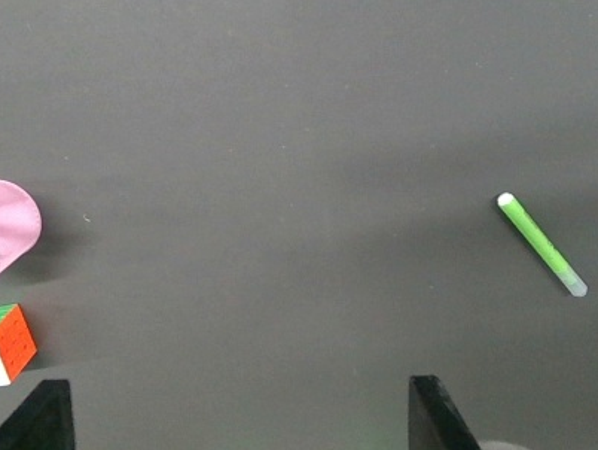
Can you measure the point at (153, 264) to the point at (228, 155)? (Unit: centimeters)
About 13.8 centimeters

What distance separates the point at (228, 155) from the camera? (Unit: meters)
About 0.541 meters

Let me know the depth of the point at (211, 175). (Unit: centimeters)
About 54.8 centimeters

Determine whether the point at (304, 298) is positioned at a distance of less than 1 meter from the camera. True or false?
True

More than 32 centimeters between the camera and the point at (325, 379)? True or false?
True

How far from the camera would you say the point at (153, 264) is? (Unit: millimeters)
About 582 millimeters

